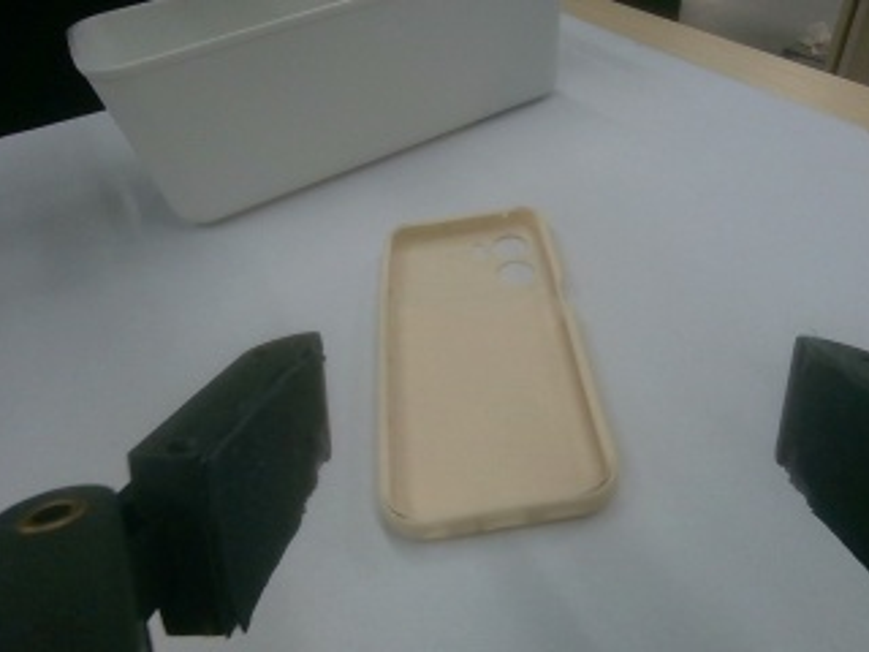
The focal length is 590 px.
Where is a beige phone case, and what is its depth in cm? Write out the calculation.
Position in the image: (487, 373)
Edges: (378, 390), (585, 357)
Size in the image = √((585 − 378)² + (390 − 357)²) = 210 px
True size ≈ 8.4 cm
Depth = focal length × true size / size in the image = 590 × 8.4 / 210 = 23.6 cm
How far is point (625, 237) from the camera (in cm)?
29.8
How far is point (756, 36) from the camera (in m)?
2.118
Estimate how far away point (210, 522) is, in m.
0.064
